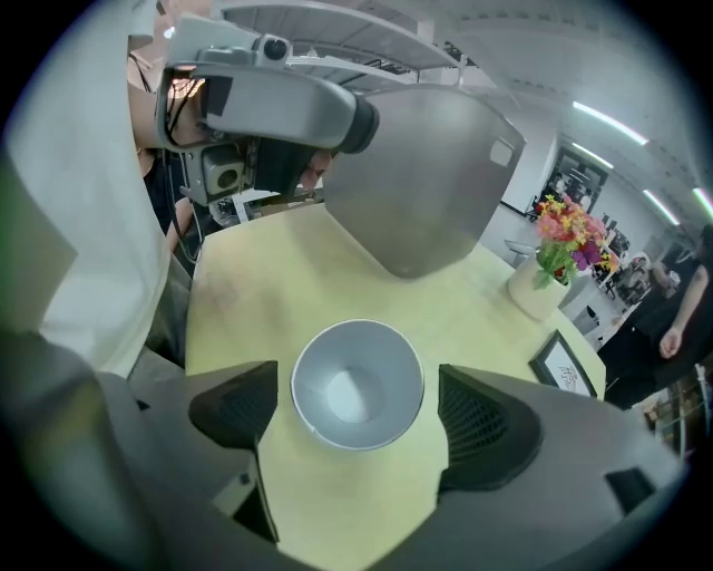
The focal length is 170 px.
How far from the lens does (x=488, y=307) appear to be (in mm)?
237

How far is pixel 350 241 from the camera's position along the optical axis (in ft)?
1.11

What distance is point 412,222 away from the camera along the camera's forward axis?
19.5 cm

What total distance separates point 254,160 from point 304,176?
0.05 meters

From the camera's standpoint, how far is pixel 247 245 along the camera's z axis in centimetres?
33.1

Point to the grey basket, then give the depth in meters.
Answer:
(436, 180), 0.150 meters

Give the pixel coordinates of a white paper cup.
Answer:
(358, 384)

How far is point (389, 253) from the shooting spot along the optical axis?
0.848 ft

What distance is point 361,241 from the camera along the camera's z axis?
1.049 feet

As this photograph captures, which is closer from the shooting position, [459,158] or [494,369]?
[459,158]

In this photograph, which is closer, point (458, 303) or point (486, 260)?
point (458, 303)

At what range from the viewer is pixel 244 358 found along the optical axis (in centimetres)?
18.5

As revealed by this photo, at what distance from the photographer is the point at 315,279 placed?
274mm

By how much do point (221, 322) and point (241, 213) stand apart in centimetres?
100.3

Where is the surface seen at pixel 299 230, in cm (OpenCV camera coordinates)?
(-12.7, -12.0, 36.6)

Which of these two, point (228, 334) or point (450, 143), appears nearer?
point (450, 143)

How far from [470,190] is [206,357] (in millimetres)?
404

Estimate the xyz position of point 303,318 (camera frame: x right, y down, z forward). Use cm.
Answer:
(-7.1, 5.1, 22.8)

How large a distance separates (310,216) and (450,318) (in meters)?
0.38
